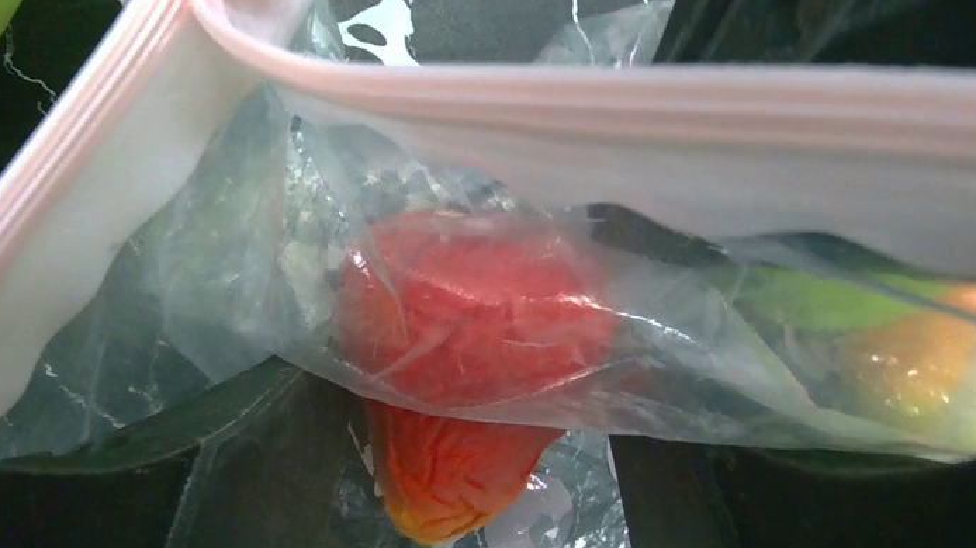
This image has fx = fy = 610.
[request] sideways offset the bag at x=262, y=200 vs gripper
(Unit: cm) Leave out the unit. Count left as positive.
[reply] 5.1
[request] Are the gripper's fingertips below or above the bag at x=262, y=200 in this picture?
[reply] below
